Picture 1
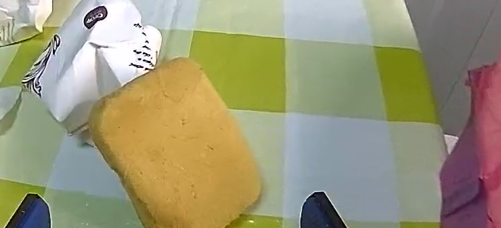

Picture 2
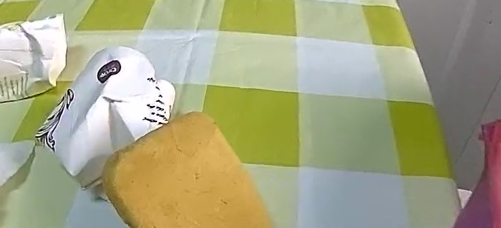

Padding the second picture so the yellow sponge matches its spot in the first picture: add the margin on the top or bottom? Bottom
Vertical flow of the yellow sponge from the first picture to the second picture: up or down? Down
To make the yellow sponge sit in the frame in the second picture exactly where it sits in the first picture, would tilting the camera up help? No
